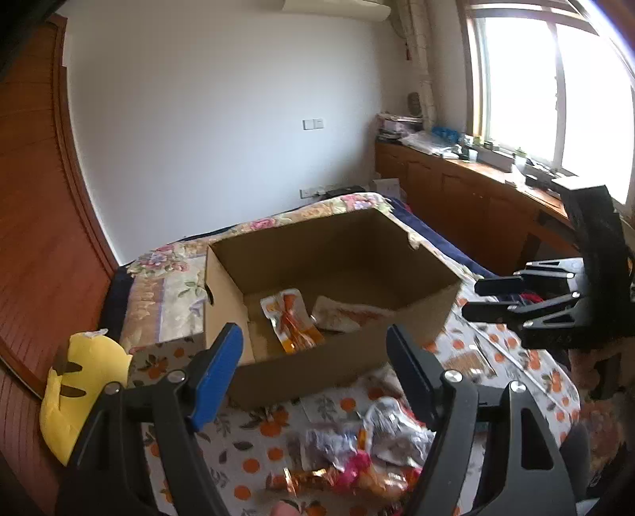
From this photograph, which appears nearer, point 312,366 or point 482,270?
point 312,366

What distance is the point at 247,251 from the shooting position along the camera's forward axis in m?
0.40

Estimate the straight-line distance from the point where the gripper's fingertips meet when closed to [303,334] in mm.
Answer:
231

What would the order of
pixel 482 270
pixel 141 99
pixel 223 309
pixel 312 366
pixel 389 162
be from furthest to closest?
pixel 389 162
pixel 141 99
pixel 482 270
pixel 223 309
pixel 312 366

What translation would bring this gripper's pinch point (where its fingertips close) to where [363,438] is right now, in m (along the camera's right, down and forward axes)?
(0.054, 0.161, 0.087)

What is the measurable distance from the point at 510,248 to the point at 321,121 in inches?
66.38

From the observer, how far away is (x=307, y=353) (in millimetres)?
215

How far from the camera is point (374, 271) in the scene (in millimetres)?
477

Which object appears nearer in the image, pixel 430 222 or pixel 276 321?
pixel 276 321

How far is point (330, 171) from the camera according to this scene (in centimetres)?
205.9

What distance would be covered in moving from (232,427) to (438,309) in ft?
0.98

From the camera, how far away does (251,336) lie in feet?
1.21

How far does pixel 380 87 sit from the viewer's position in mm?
1729

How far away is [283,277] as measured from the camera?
17.76 inches

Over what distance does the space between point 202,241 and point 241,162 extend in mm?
912

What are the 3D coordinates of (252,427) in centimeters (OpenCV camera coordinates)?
(-8.0, 20.7, 24.9)

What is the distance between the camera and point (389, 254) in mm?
419

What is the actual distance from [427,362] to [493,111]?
2.15 metres

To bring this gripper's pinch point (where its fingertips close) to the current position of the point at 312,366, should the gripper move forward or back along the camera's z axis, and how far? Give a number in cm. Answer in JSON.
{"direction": "forward", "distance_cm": 10.5}

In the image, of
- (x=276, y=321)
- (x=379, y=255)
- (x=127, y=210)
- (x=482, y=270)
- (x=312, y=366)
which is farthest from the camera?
(x=127, y=210)

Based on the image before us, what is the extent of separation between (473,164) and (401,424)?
1688 millimetres

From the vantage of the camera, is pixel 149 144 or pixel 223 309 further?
pixel 149 144

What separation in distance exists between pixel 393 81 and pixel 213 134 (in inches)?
65.51

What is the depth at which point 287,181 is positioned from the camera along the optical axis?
1.98m

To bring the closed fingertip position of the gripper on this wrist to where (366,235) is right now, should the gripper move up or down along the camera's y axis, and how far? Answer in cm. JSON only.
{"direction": "up", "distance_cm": 8.9}

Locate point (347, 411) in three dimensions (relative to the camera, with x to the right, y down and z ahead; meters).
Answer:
(0.040, 0.186, 0.264)

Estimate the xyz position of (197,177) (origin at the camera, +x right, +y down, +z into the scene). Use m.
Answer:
(-0.925, -0.670, 1.662)
